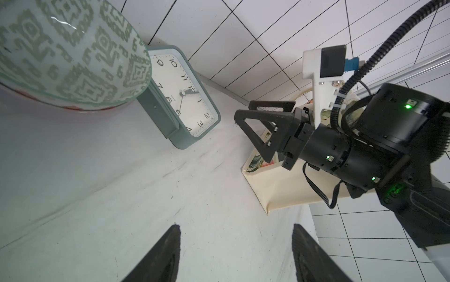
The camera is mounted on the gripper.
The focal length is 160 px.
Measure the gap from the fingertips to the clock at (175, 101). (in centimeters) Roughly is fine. Roughly 20 cm
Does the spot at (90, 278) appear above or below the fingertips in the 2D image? Below
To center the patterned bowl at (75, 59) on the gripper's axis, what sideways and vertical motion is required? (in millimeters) Left by 158 mm / up by 85 mm
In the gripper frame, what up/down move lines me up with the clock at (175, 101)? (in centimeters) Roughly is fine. Up by 3 cm
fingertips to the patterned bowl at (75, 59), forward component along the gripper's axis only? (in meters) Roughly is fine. Roughly 0.11 m
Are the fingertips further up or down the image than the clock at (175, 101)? Down
